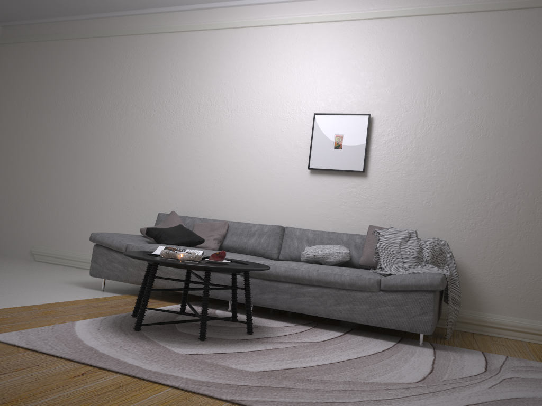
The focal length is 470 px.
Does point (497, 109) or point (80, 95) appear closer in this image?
point (497, 109)

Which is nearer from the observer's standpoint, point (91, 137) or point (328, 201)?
point (328, 201)

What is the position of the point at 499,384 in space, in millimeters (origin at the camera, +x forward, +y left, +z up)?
(2441, -1095, -941)

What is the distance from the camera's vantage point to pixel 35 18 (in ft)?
20.8

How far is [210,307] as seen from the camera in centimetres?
381

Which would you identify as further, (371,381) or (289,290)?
(289,290)

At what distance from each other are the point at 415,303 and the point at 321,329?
71 cm

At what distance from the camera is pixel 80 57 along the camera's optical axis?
6056 millimetres

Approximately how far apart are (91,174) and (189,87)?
1655 millimetres

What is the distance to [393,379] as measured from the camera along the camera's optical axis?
7.55ft

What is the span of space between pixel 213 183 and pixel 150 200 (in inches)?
33.4

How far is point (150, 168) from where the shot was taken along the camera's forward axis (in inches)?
216

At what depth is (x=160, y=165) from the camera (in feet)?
17.8

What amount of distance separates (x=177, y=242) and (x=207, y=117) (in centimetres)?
168

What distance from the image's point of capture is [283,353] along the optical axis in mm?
2568

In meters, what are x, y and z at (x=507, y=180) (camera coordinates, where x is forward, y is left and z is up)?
(4.10, -1.90, 0.21)

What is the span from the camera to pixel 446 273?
147 inches

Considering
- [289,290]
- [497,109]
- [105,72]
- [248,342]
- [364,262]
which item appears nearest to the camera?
[248,342]

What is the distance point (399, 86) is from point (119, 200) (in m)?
3.44

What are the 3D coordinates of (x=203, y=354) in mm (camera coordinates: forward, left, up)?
(2379, 437, -767)

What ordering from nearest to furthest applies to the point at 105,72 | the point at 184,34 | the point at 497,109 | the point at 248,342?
the point at 248,342
the point at 497,109
the point at 184,34
the point at 105,72

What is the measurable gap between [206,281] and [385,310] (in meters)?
1.28

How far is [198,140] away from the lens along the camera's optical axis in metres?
5.28
